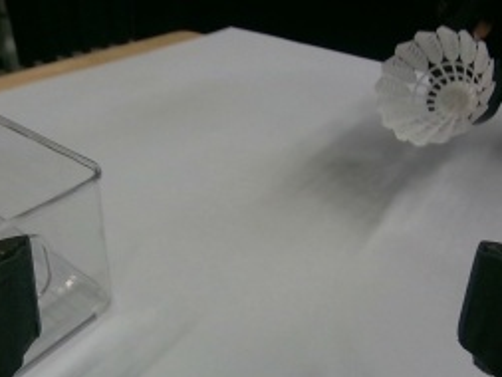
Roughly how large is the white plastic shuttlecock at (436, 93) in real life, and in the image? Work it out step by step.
Physical span: about 6.7 cm
Edge pixels: (430, 31), (441, 142)
Span in the image = sqrt((441 - 430)^2 + (142 - 31)^2) = 112 px
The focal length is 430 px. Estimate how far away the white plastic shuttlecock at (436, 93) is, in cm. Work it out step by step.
Depth = focal length * physical span / span in the image = 430 * 6.7 / 112 = 25.7 cm
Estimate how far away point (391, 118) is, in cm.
27.2
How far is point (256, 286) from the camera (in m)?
0.239
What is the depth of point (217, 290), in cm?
23.4
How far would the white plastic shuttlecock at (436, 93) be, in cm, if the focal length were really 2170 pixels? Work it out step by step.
Depth = focal length * physical span / span in the image = 2170 * 6.7 / 112 = 129.8 cm
